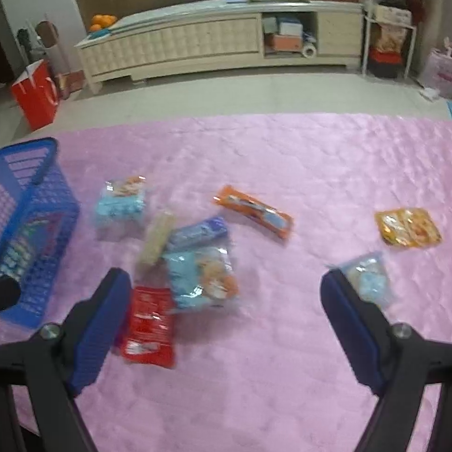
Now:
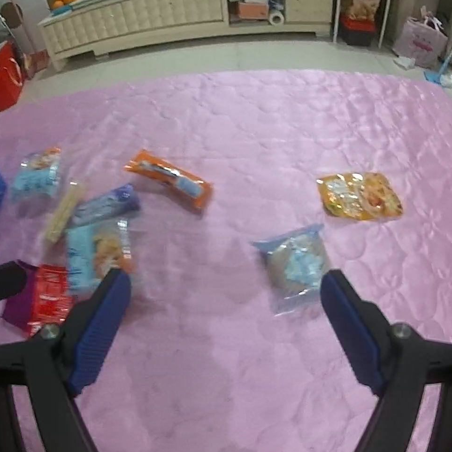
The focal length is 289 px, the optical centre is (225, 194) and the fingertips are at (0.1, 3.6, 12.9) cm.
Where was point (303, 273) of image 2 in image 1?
[373, 289]
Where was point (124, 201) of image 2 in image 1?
[218, 231]
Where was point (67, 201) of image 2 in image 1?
[162, 228]
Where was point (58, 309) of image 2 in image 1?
[157, 326]
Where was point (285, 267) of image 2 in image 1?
[358, 285]
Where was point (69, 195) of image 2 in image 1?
[162, 222]
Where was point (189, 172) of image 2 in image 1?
[273, 207]
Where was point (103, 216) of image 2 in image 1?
[198, 243]
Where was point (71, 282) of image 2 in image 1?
[177, 302]
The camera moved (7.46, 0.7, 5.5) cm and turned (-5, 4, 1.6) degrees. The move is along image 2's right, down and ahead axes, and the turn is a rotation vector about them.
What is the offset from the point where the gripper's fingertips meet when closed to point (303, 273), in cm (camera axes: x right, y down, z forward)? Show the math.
Match in image 1: (373, 289)
Lens distortion: too large to triangulate
Depth by eye ≈ 23.0 cm
Right of the camera ≈ 6.6 cm
Down from the camera ≈ 6.6 cm
Offset = (right, down, depth) − fingertips = (6.6, 6.6, 23.0) − (0.1, 3.6, 12.9) = (6.5, 3.0, 10.1) cm
Between the fingers? no
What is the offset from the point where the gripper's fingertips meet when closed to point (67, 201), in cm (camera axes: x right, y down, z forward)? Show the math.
Match in image 1: (162, 228)
Lens distortion: too large to triangulate
Depth by eye ≈ 28.9 cm
Right of the camera ≈ -17.7 cm
Down from the camera ≈ 0.7 cm
Offset = (right, down, depth) − fingertips = (-17.7, 0.7, 28.9) − (0.1, 3.6, 12.9) = (-17.8, -2.9, 16.0) cm
Between the fingers? no
